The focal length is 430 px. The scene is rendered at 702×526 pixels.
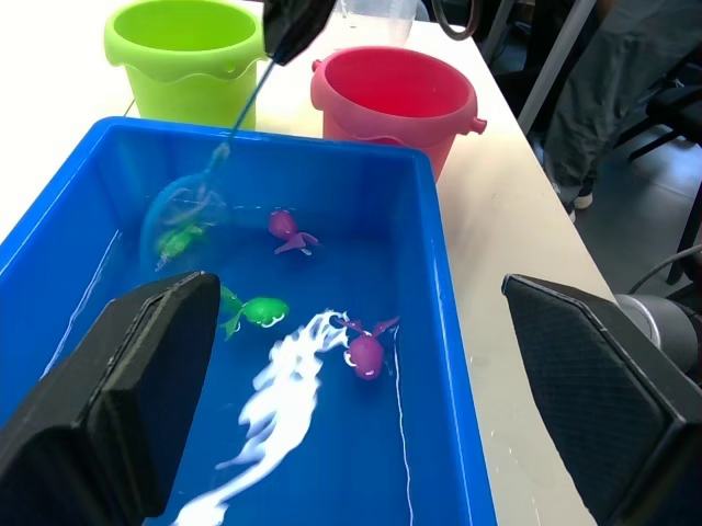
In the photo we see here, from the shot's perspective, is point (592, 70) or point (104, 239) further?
point (592, 70)

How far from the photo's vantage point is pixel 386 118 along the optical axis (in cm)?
24.4

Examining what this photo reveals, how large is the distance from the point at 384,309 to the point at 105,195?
160 millimetres

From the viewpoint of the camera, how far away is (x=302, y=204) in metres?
0.253

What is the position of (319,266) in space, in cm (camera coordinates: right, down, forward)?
(-1.6, 0.1, 25.3)

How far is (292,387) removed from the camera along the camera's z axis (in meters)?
0.198

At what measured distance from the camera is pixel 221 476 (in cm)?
16.7

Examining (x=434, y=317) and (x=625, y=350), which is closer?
(x=625, y=350)

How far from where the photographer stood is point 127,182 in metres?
0.240

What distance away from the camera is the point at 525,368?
0.308ft

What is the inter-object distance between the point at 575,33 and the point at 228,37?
1082 millimetres

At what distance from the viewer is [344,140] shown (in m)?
0.259

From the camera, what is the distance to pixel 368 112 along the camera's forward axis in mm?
246

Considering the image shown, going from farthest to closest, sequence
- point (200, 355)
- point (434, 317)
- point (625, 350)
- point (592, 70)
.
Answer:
point (592, 70)
point (434, 317)
point (200, 355)
point (625, 350)

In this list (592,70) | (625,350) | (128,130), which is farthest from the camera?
(592,70)

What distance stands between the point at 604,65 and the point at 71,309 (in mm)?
1219

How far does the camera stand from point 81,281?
0.691 feet

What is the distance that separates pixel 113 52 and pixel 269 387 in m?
0.231

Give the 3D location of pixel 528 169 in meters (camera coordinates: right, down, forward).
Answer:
(0.168, -0.089, 0.397)

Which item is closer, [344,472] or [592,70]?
[344,472]

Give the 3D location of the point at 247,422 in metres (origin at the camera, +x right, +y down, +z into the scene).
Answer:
(-0.043, 0.068, 0.184)

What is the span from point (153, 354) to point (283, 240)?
201 mm

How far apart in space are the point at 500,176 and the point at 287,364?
272mm
